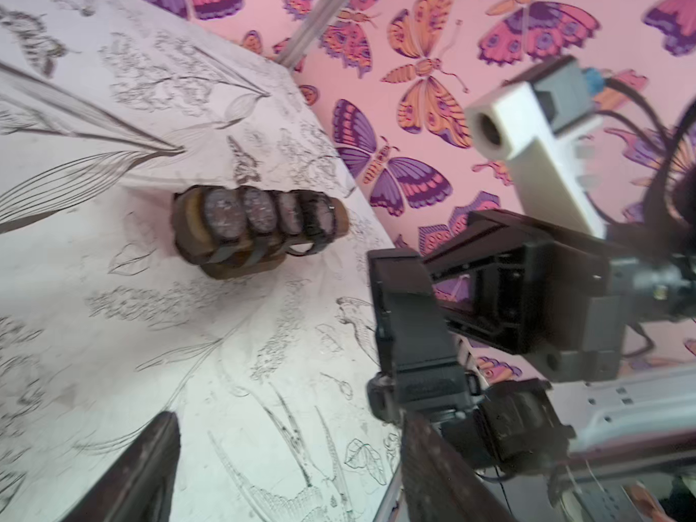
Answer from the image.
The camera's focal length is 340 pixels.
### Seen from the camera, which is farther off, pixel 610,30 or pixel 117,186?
pixel 610,30

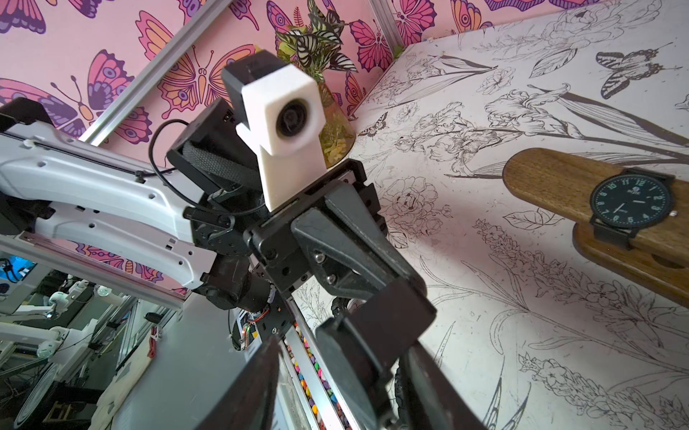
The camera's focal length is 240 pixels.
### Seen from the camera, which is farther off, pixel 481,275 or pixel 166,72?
pixel 166,72

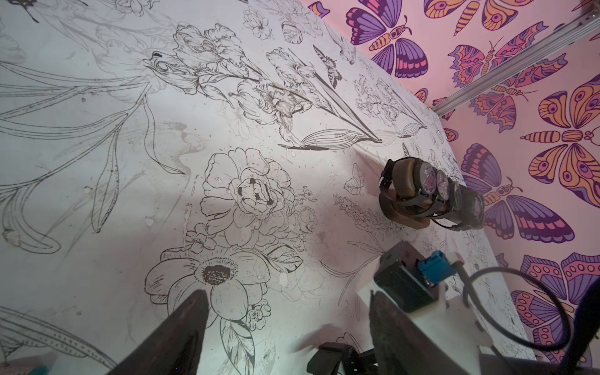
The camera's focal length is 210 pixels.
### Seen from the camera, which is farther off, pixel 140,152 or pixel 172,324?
pixel 140,152

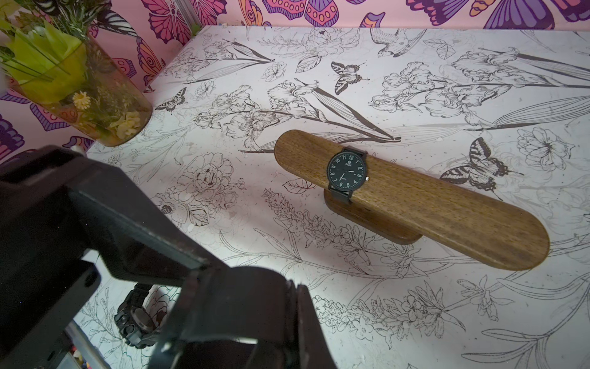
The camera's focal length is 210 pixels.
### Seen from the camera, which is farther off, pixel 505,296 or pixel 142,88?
pixel 142,88

